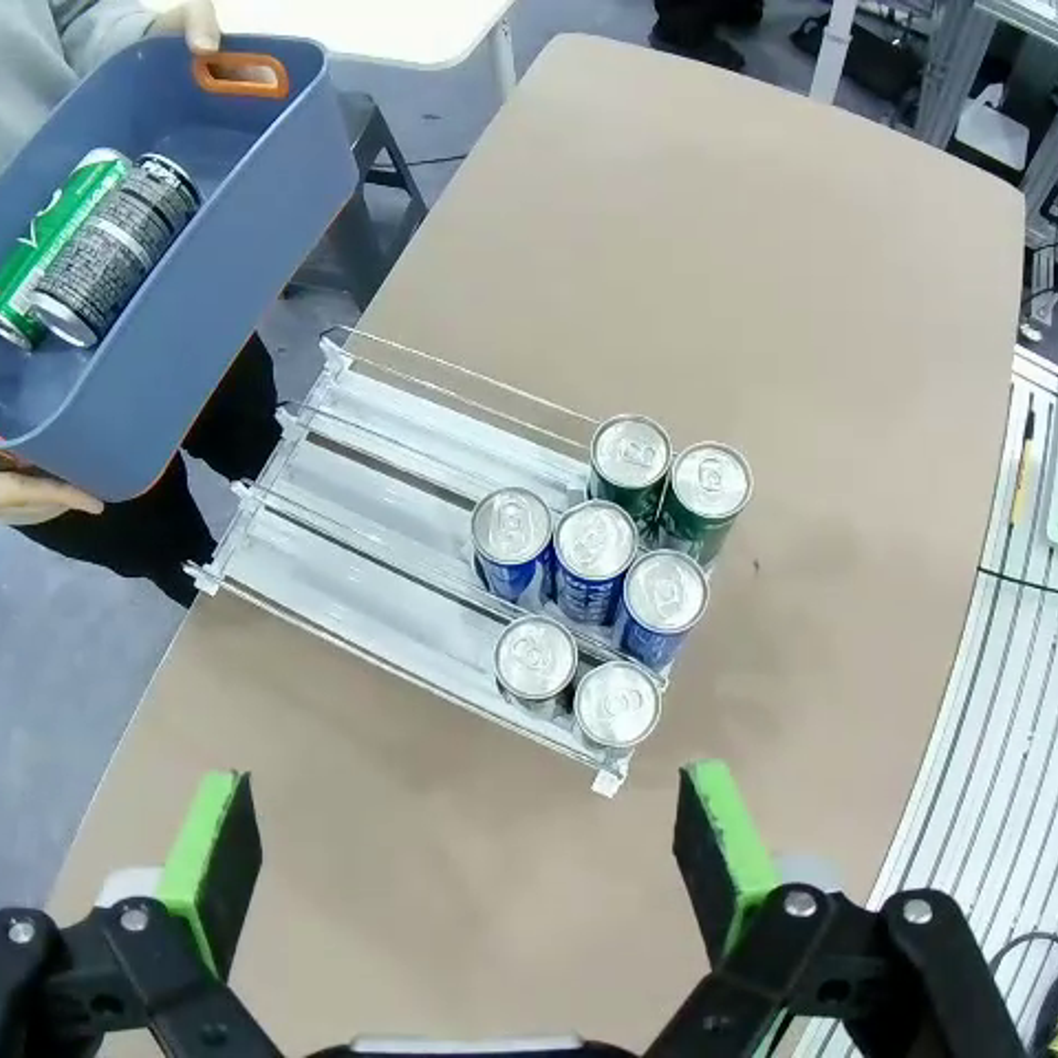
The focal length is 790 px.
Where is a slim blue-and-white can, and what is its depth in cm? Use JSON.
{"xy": [512, 523], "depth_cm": 49.1}
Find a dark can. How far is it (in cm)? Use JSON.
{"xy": [668, 585], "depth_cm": 46.4}
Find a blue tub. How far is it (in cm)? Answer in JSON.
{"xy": [100, 417], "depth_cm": 35.8}
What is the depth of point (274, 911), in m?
0.56
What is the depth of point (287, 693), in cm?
61.4
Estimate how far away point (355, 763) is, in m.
0.59
